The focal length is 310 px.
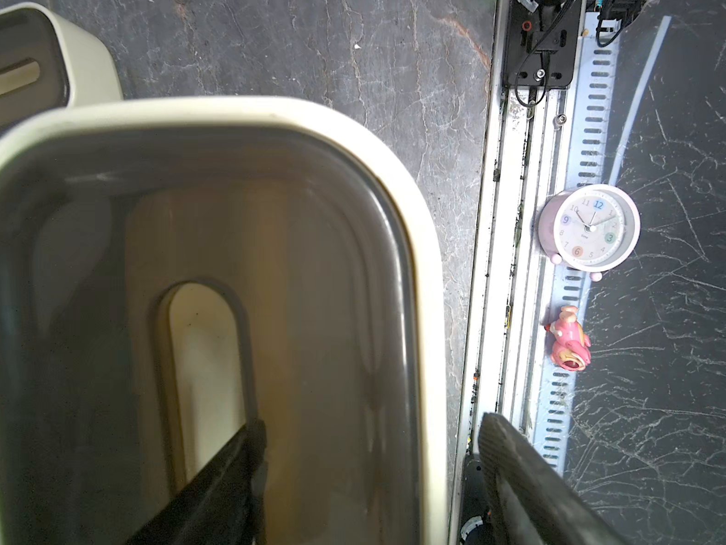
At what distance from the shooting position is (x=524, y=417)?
38.0cm

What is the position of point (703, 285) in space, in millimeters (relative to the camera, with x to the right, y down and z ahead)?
(381, 13, 332)

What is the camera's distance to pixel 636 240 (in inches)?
13.17

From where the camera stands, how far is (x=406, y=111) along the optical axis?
0.348 m

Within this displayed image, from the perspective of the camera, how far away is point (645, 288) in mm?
340

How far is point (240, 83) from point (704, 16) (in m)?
0.506

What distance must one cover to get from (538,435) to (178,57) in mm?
614

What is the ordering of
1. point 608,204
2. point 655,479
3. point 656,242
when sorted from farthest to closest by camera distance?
point 655,479 → point 656,242 → point 608,204

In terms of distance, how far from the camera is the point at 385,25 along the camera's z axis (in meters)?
0.338

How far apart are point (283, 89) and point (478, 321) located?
13.71 inches

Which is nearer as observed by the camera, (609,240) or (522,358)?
(609,240)

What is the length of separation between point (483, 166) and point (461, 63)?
0.109 metres

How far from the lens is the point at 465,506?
1.311 ft

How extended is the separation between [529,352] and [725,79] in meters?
0.337

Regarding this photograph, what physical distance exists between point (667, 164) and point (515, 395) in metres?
0.294

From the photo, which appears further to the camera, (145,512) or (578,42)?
(578,42)

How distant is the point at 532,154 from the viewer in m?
0.336

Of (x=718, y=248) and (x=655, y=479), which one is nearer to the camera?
(x=718, y=248)

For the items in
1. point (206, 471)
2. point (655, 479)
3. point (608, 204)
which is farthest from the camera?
point (655, 479)

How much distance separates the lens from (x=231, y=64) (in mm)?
366

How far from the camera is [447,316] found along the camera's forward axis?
376 mm

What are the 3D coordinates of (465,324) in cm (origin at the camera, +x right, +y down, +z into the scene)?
(12.5, 5.9, 37.5)

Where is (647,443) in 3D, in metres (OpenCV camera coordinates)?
(0.340, 0.191, 0.365)
